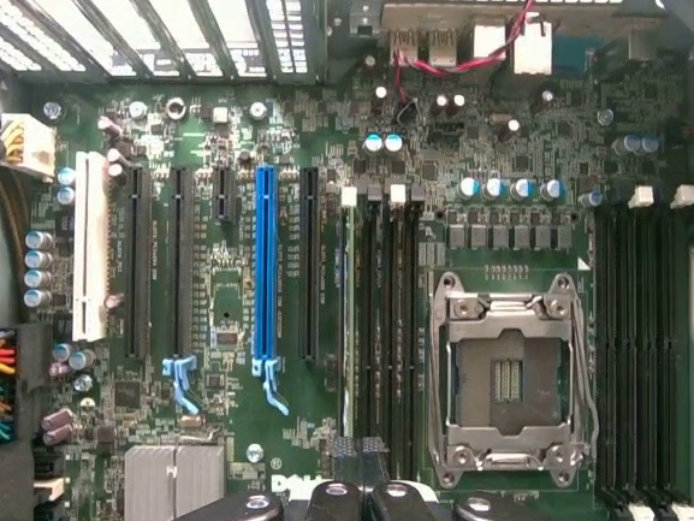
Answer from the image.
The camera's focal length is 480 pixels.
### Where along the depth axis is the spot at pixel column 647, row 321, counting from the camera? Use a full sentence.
The estimated depth of the spot at pixel column 647, row 321 from the camera is 233 mm.

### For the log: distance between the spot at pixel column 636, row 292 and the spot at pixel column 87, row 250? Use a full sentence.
The Euclidean distance from the spot at pixel column 636, row 292 to the spot at pixel column 87, row 250 measures 265 mm.

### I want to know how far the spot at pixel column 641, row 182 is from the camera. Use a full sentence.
In camera coordinates, the spot at pixel column 641, row 182 has a depth of 239 mm.

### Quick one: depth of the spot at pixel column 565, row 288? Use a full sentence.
The z-distance from the camera to the spot at pixel column 565, row 288 is 235 mm.

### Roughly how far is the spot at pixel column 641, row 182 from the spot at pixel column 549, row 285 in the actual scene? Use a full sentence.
The Euclidean distance from the spot at pixel column 641, row 182 to the spot at pixel column 549, row 285 measures 70 mm.

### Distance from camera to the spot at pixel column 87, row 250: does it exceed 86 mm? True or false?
True

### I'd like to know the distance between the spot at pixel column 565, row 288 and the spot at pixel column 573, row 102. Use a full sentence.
The distance from the spot at pixel column 565, row 288 to the spot at pixel column 573, row 102 is 93 mm.

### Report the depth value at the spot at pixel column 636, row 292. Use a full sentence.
From the viewpoint of this photo, the spot at pixel column 636, row 292 is 236 mm away.

